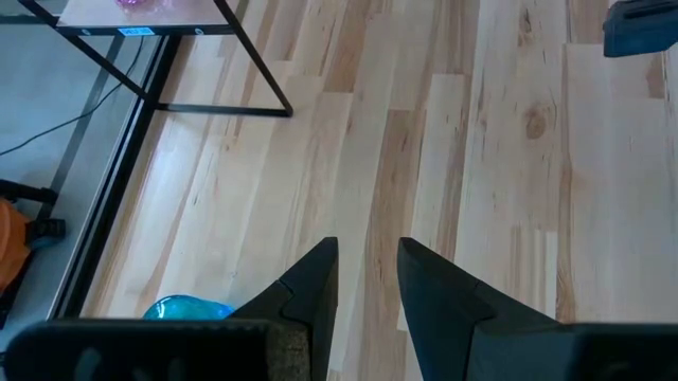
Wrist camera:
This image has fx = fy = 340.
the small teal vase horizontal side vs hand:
left
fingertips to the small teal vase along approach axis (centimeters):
14
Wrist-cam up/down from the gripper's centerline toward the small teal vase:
down
